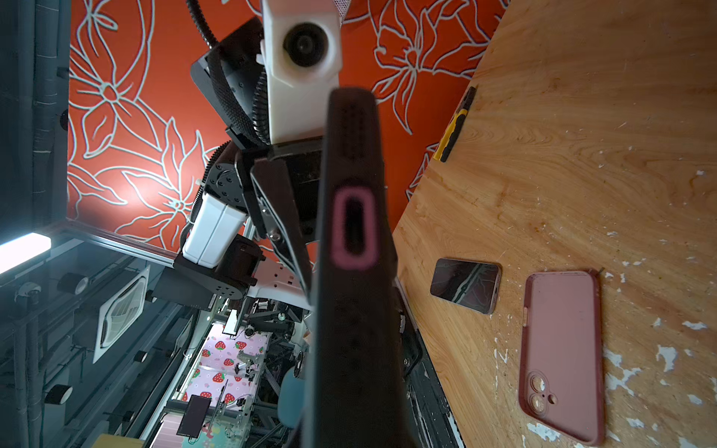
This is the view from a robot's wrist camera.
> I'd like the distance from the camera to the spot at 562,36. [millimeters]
About 416 millimeters
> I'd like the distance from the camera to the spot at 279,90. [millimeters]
About 138 millimeters
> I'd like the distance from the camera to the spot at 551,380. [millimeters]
About 268 millimeters
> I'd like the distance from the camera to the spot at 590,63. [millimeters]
About 351 millimeters
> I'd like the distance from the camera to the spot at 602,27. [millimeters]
About 353 millimeters
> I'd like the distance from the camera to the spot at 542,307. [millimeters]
About 301 millimeters
